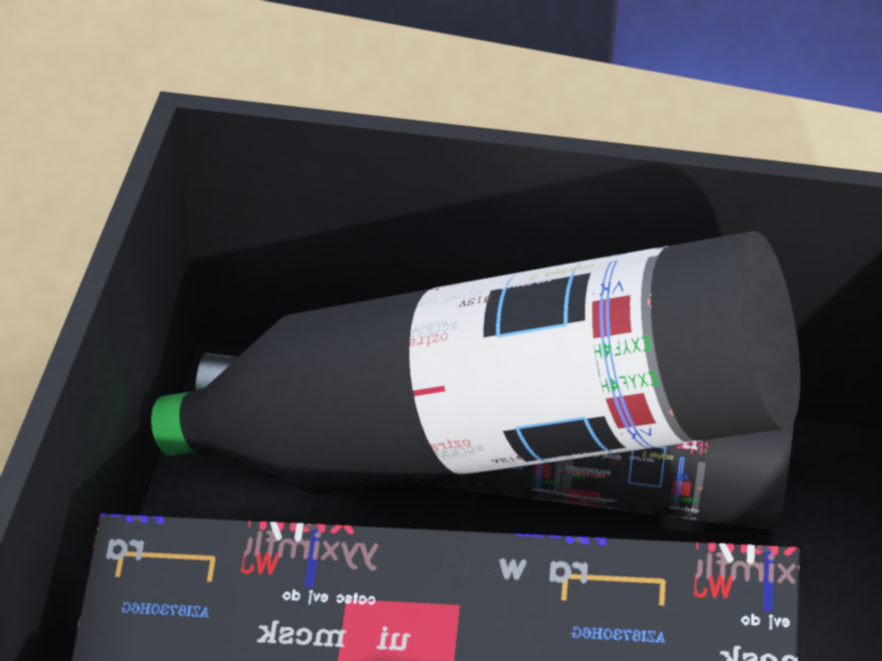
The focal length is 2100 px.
nearer the camera? the point at (73, 478) or the point at (838, 99)
A: the point at (73, 478)
B: the point at (838, 99)
A: the point at (73, 478)
How far from the bottle at (508, 371) is the point at (73, 478)?
A: 7.9 inches
B: 4.9 inches
C: 3.1 inches
D: 12.7 inches
A: 7.9 inches
Of the point at (472, 26) and the bottle at (508, 371), which sits deeper in the scene?
A: the point at (472, 26)
B: the bottle at (508, 371)
A: the point at (472, 26)
How far does the point at (626, 386) lie from the point of view of this shot?
A: 35.6 inches
B: 24.3 inches
A: 35.6 inches
In terms of distance from the camera, does the point at (288, 451) exceed the point at (486, 27)?
A: Yes
B: No
B: No
